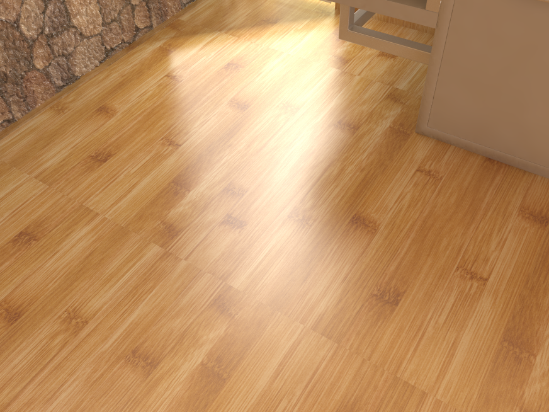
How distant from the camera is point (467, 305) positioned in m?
1.14

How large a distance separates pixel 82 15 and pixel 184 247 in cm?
83

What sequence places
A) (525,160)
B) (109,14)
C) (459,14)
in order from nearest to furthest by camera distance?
(459,14) → (525,160) → (109,14)

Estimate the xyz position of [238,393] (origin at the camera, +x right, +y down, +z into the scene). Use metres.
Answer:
(-0.07, 0.34, 1.02)

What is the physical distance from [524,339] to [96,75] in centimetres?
141

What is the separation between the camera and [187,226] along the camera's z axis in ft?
4.28

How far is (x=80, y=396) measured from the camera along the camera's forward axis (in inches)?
40.3

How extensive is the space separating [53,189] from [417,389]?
98cm

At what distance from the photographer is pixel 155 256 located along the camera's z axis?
1.25 meters

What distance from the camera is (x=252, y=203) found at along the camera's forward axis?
1.35 m

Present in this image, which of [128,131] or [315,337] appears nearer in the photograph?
[315,337]

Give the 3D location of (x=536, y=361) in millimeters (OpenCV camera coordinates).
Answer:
(486, 288, 1053)

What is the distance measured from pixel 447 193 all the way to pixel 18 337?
101 centimetres

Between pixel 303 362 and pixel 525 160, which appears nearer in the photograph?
pixel 303 362

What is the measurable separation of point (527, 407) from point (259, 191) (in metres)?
0.73

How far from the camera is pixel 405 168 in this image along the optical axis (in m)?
1.42

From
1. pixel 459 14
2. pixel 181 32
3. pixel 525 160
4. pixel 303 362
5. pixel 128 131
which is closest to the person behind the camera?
pixel 303 362

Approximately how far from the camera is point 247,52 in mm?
1816

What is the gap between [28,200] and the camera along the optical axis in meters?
1.38

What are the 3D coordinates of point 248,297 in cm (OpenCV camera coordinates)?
(-5, 19, 116)

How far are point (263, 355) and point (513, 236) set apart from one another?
24.5 inches

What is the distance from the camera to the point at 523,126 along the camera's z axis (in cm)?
133

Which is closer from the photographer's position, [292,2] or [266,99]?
[266,99]
